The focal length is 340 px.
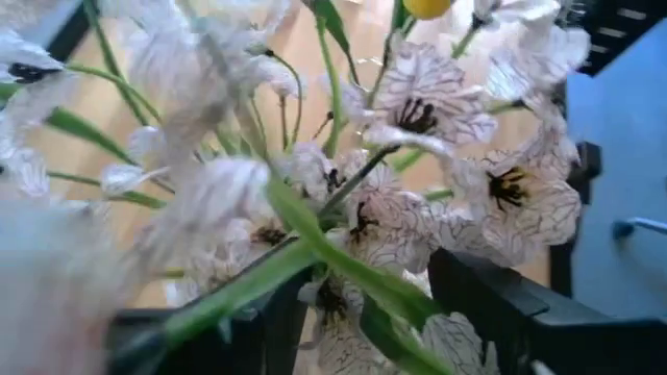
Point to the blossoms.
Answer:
[418, 198]

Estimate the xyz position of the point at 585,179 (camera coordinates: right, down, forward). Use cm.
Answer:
(33.7, -1.5, 45.2)

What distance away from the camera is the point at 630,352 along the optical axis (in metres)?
0.039

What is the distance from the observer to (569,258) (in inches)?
17.83

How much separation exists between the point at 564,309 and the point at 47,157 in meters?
0.567

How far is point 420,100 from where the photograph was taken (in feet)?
0.365

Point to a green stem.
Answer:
[312,259]

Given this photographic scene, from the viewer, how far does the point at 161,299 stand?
1.258 ft

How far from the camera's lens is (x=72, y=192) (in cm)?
42.3

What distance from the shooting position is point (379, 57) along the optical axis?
552mm

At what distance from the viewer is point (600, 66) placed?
80.0cm

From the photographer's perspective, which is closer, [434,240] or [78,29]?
[434,240]

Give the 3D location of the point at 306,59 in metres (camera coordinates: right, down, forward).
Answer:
(-0.047, -0.208, 0.535)

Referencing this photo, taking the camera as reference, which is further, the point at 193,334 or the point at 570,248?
the point at 570,248

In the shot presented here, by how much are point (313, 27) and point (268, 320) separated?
0.583m

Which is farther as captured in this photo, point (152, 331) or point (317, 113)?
point (317, 113)

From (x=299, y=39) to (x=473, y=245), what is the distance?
537 millimetres

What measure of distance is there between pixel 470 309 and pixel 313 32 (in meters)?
0.568

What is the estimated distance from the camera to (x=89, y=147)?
0.446m
